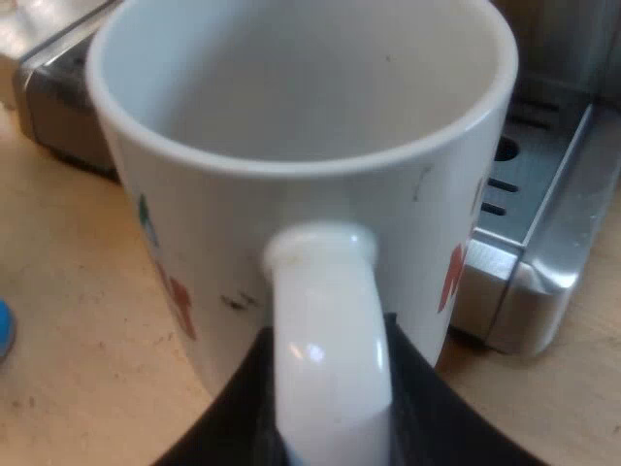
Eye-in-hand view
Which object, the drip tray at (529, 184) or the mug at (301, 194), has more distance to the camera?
The drip tray sits farther back.
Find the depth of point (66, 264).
33.0cm from the camera.
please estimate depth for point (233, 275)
Approximately 11.7cm.
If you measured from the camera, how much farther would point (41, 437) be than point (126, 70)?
Roughly 12.8cm farther from the camera.
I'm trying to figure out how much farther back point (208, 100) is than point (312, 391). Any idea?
Around 8.1cm deeper.
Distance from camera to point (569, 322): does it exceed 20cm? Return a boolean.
True
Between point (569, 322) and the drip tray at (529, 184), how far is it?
Estimated: 7.2cm.
